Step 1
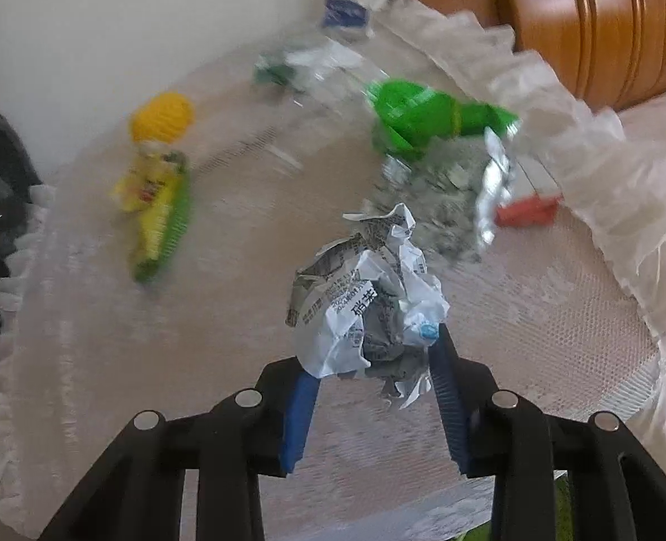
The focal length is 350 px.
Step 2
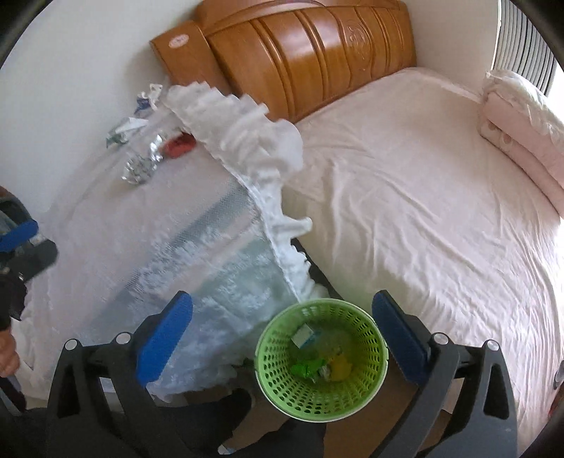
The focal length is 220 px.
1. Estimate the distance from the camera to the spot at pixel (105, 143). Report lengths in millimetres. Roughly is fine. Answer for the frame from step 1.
The spot at pixel (105, 143) sits about 436 millimetres away.
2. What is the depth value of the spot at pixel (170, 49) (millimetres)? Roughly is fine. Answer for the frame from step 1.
415 millimetres or so.
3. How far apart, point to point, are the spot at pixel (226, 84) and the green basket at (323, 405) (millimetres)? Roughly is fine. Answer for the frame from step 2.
Roughly 874 millimetres.
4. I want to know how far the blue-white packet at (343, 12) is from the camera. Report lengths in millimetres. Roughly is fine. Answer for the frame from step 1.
The depth is 317 millimetres.
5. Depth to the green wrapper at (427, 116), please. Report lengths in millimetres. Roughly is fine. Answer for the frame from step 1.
Approximately 199 millimetres.
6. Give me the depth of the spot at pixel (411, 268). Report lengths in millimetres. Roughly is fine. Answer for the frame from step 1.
I'd say 111 millimetres.
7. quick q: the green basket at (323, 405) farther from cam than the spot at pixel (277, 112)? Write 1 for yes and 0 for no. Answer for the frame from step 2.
0
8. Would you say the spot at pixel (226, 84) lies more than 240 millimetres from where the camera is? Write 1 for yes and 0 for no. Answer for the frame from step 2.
1
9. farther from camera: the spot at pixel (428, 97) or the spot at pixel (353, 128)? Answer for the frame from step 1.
I'd go with the spot at pixel (353, 128).
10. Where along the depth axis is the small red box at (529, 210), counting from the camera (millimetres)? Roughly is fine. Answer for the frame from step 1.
Roughly 167 millimetres.
